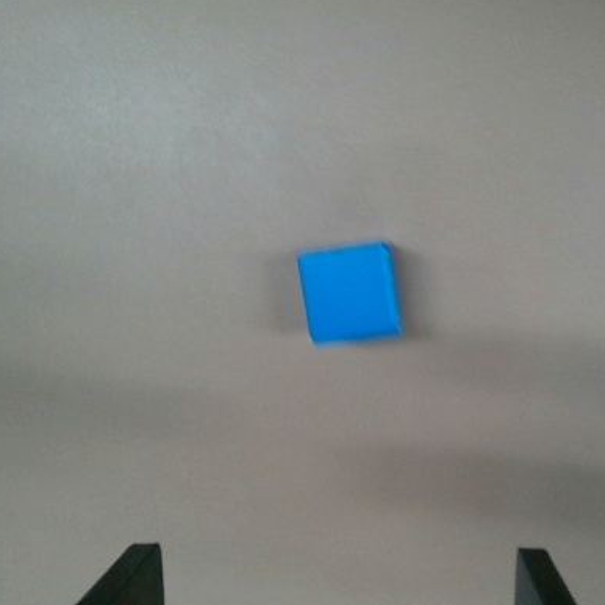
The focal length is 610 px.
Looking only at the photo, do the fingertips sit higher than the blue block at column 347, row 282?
No.
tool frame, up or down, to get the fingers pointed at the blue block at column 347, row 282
Up.
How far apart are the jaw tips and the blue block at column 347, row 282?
18.3 centimetres.
